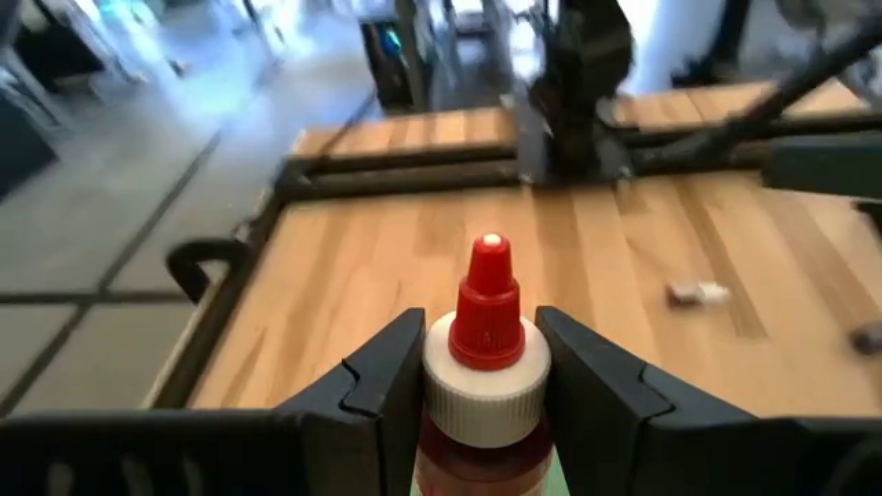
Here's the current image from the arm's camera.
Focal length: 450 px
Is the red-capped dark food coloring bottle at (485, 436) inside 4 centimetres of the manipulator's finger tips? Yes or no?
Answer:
yes
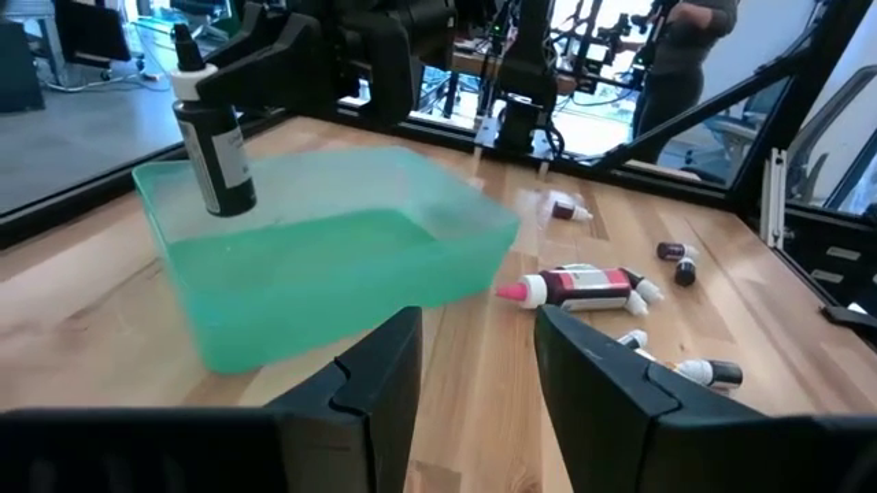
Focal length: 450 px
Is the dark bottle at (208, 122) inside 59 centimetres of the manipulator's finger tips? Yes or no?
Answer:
yes
